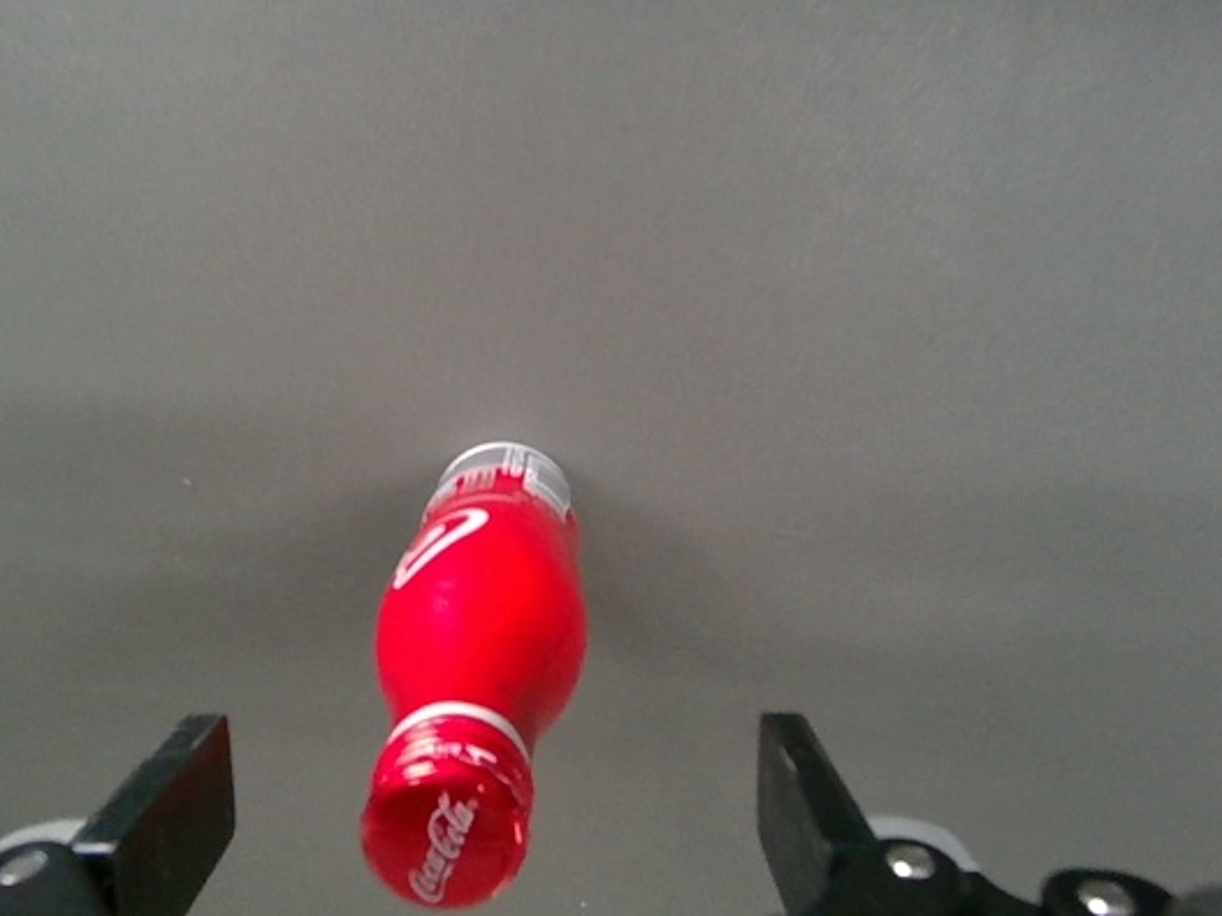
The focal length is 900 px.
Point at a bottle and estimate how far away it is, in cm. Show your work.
Location: (481, 624)
Endpoints: (378, 668), (575, 683)
Size in pixels = √((575 − 378)² + (683 − 668)²) = 198 px
Real size ≈ 4.5 cm
Distance from the camera = focal length × real size / size in pixels = 900 × 4.5 / 198 = 20.5 cm
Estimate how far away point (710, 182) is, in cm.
30.4
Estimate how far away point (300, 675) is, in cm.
33.1
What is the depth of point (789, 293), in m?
0.312
